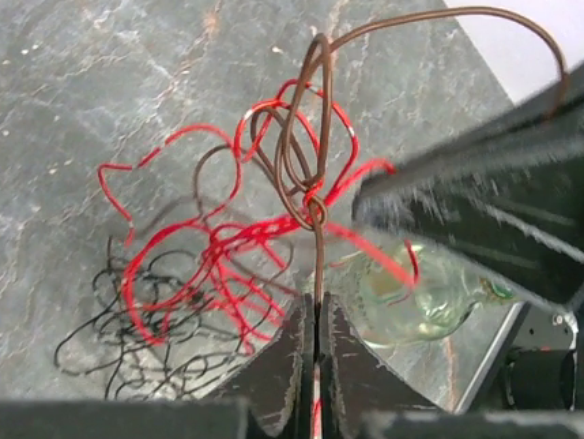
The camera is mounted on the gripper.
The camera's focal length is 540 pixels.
farther from viewpoint the point at (553, 17) vs the point at (380, 353) = The point at (553, 17).
farther from viewpoint the point at (501, 177) vs the point at (232, 113) = The point at (232, 113).
farther from viewpoint the point at (353, 311) vs the point at (475, 255) = The point at (353, 311).
sensor-to-point at (532, 240) distance = 17 cm.
direct distance the point at (380, 353)–the point at (232, 113) = 33 cm.
